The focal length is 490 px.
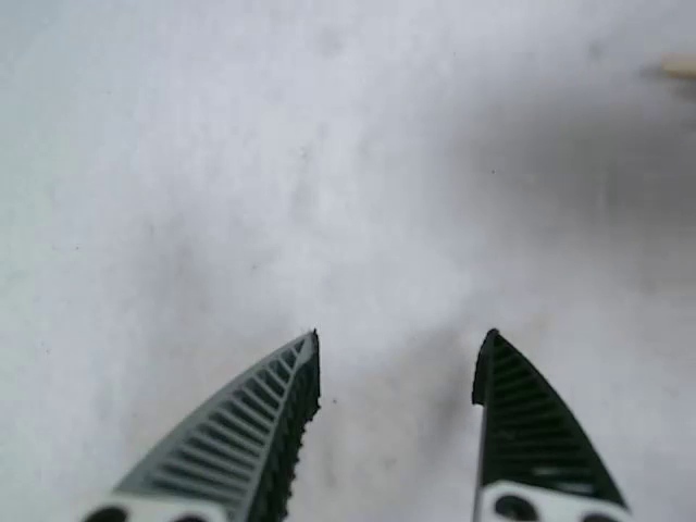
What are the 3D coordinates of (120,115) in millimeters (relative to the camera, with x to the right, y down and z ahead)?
(-95, -61, 206)

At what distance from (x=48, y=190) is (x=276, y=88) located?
11.3cm

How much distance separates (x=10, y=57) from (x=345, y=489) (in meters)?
0.251

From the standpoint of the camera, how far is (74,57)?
0.729 ft

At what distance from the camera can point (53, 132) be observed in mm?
218

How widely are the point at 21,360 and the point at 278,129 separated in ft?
0.465

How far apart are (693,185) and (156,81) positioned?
19.1 centimetres

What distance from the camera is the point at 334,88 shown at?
0.171 m

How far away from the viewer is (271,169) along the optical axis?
175mm

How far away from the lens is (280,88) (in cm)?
17.9

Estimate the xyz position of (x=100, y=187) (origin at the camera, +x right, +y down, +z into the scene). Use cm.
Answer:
(-10.2, -3.1, 20.3)

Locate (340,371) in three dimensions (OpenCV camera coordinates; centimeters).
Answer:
(-0.2, 3.4, 15.2)

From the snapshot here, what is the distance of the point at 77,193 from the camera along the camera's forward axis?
207 mm

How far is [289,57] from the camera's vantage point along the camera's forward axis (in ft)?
0.589

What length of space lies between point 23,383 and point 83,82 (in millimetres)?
131

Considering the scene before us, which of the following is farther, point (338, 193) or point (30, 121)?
point (30, 121)

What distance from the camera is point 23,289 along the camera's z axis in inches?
8.18

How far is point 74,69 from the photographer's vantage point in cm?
22.1

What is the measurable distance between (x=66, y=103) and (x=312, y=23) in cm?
12.0
